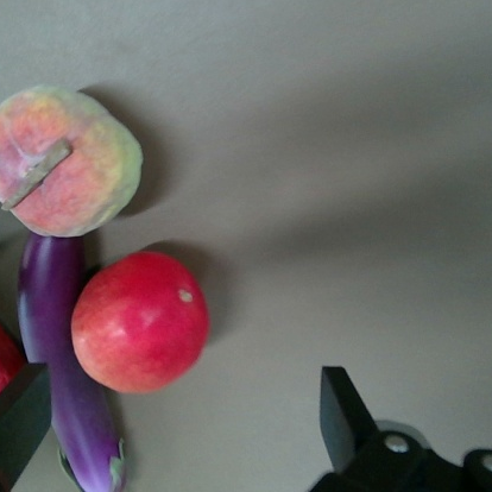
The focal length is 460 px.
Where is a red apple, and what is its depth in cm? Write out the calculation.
Location: (139, 321)
Endpoints: (76, 356), (202, 292)
Apparent size = sqrt((202 - 76)^2 + (356 - 292)^2) = 141 px
Physical size: about 7.6 cm
Distance = focal length * physical size / apparent size = 460 * 7.6 / 141 = 24.8 cm
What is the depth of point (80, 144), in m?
0.21
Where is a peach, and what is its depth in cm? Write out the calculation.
Location: (60, 161)
Endpoints: (12, 211), (104, 108)
Apparent size = sqrt((104 - 12)^2 + (211 - 108)^2) = 138 px
Physical size: about 6.9 cm
Distance = focal length * physical size / apparent size = 460 * 6.9 / 138 = 23.0 cm
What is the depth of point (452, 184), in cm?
26.0
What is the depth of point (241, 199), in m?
0.28
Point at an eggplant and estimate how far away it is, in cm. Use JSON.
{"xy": [63, 391], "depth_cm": 29.0}
